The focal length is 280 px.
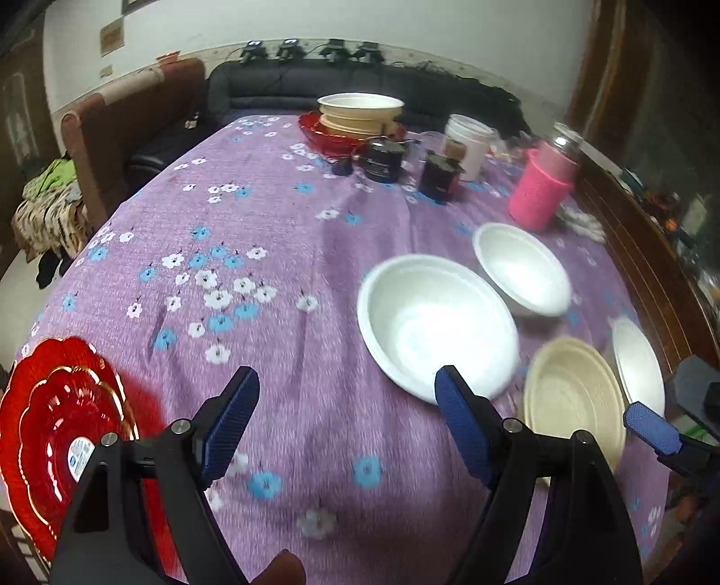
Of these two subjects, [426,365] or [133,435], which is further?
[426,365]

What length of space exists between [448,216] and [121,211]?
47.8 centimetres

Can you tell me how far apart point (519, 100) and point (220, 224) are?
1733mm

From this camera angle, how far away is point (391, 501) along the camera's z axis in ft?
0.49

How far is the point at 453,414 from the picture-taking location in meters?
0.09

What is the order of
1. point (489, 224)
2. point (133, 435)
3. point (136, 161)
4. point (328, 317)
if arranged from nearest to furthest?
point (133, 435) → point (328, 317) → point (489, 224) → point (136, 161)

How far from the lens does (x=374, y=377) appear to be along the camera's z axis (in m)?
0.21

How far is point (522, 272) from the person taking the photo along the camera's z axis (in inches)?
11.60

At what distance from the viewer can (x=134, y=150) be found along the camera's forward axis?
91.3 centimetres

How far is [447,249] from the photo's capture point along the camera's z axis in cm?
31.0

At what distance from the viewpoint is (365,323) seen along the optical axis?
183mm

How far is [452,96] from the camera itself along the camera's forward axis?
3.567 feet

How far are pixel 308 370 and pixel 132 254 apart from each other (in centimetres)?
25.2

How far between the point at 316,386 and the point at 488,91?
5.443ft

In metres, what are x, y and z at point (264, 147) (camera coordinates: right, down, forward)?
(-0.150, -0.272, 0.444)

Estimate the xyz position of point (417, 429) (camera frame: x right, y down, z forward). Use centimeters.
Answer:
(5.3, 9.9, 18.4)

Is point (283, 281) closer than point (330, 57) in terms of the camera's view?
Yes

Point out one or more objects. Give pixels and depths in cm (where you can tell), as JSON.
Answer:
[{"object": "white tub", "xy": [468, 144]}, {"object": "tabletop", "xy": [279, 234], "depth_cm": 29.8}, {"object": "black sofa", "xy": [279, 90], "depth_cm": 110.2}, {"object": "pink knitted bottle sleeve", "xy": [542, 189], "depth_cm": 31.5}]
